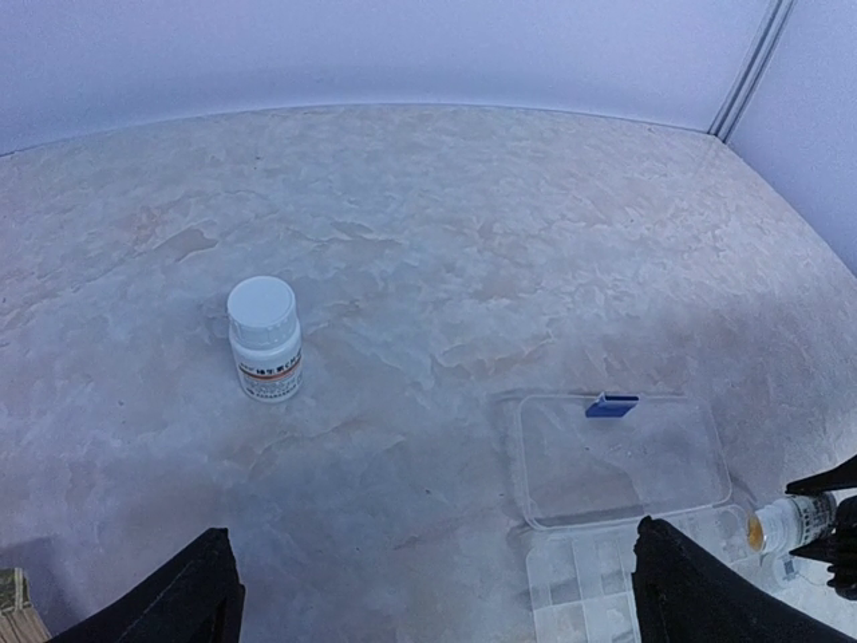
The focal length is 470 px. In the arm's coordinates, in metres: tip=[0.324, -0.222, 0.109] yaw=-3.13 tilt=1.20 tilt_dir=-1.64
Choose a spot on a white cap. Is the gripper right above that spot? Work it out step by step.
White cap: at (260, 304)
Going straight down, the gripper lands at: (387, 610)
Gap right in the image ≈ -0.063 m
Gap up in the image ≈ 0.107 m
Image right, in the arm's axes = (cos(yaw), sin(yaw)) = (cos(-3.13), sin(-3.13)) = (-1.000, -0.012)
Image up, in the arm's axes = (-sin(yaw), cos(yaw)) = (0.012, -1.000)
Move = gap right × image right + gap up × image up = -0.063 × (-1.000, -0.012) + 0.107 × (0.012, -1.000) = (0.064, -0.106) m
New position = tip + move = (0.324, -0.222) + (0.064, -0.106) = (0.388, -0.328) m
Length of the move = √(0.064² + (-0.106)²) = 0.124 m
Lined up (within 0.02 m)? 0.124 ≥ 0.02, so no
